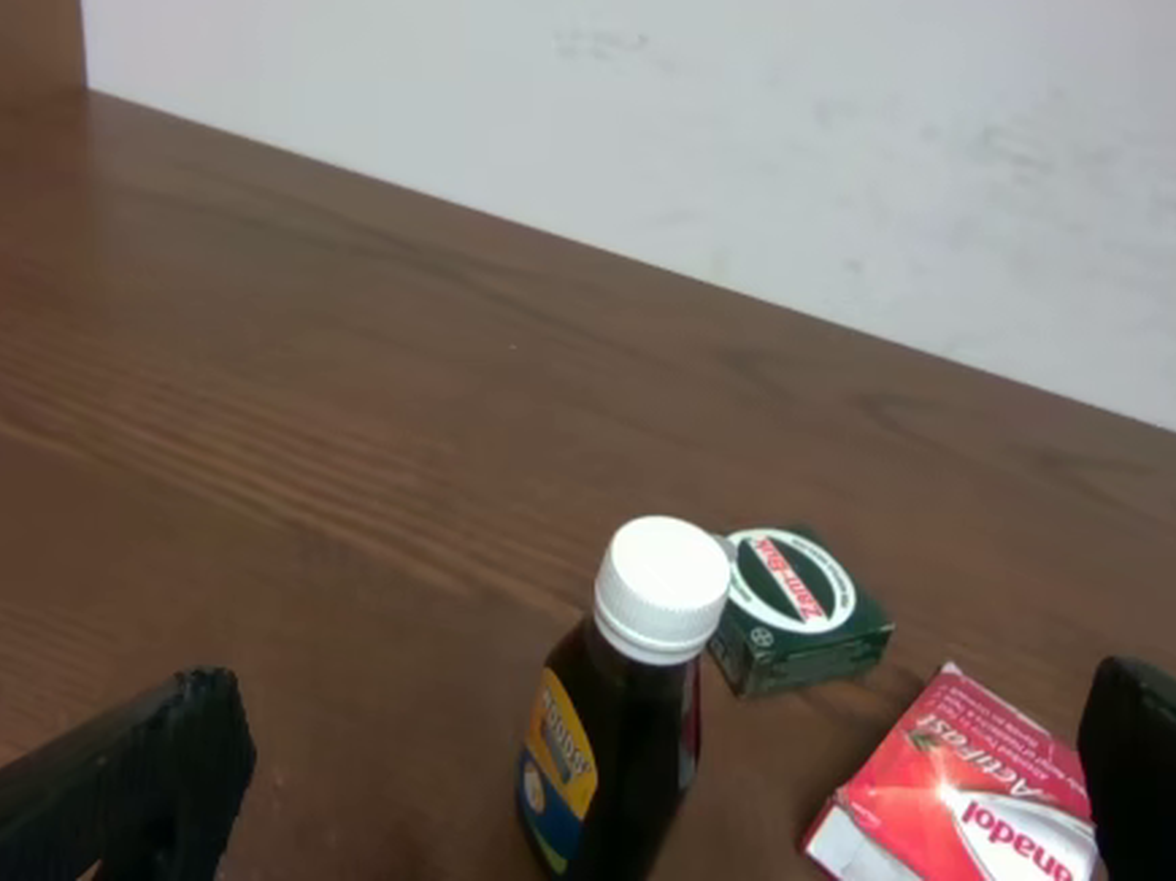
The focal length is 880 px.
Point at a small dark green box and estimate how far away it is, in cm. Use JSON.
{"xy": [804, 633], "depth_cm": 31.4}
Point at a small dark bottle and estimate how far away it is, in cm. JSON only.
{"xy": [612, 733], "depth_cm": 20.8}
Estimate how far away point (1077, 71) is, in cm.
50.5
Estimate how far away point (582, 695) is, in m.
0.210
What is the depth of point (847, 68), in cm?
53.2
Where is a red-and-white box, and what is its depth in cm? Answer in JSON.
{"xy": [958, 809], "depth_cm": 25.5}
